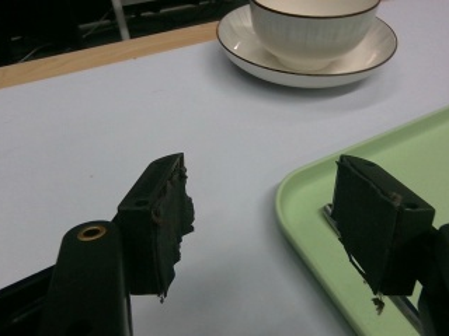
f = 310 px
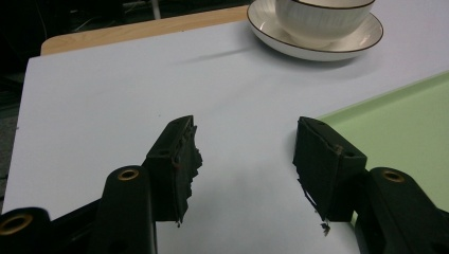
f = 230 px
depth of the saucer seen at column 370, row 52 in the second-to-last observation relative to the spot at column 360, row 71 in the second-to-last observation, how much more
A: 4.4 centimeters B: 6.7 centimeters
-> A
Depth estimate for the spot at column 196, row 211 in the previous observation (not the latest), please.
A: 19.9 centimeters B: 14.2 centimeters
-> A
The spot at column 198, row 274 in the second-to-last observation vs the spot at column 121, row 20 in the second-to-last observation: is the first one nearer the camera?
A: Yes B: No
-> A
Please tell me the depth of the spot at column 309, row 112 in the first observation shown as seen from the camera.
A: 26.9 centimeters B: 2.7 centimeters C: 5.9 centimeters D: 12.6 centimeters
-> A
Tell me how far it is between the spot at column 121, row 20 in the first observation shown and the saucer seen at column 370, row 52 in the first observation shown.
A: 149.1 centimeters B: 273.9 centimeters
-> A
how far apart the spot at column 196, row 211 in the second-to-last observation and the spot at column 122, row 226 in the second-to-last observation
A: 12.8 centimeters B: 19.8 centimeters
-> A
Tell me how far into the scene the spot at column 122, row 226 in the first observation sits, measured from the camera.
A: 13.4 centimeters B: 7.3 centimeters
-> B
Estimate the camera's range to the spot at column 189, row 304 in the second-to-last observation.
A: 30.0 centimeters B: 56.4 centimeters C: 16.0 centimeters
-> C
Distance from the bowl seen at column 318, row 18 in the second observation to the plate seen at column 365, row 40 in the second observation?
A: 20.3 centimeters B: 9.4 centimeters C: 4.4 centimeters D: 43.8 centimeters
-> B
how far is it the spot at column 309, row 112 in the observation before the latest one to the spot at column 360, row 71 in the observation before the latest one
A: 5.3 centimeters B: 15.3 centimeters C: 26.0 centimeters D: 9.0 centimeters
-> A
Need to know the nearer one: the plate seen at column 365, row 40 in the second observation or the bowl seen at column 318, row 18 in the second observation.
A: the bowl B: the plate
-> A
